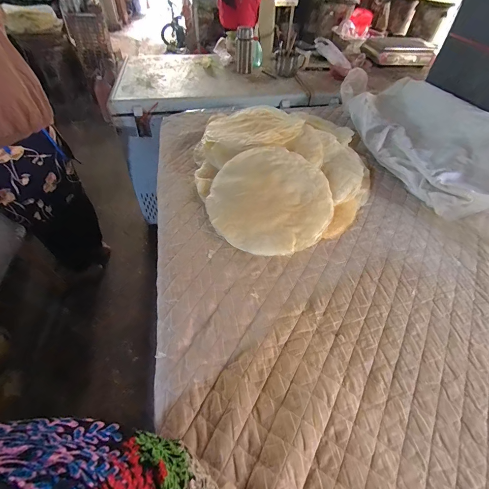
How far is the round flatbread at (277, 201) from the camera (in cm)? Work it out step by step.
Endpoints: (204, 203), (333, 203)
Actual size ≈ 38.0 cm
Size in the image = 333 - 204 = 129 px
Focal length ≈ 280 px
Distance = focal length × actual size / size in the image = 280 × 38.0 / 129 = 82.5 cm
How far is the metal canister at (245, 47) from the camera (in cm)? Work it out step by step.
Endpoints: (245, 27), (242, 74)
Actual size ≈ 25.1 cm
Size in the image = √((245 - 242)² + (74 - 27)²) = 47 px
Distance = focal length × actual size / size in the image = 280 × 25.1 / 47 = 149.5 cm
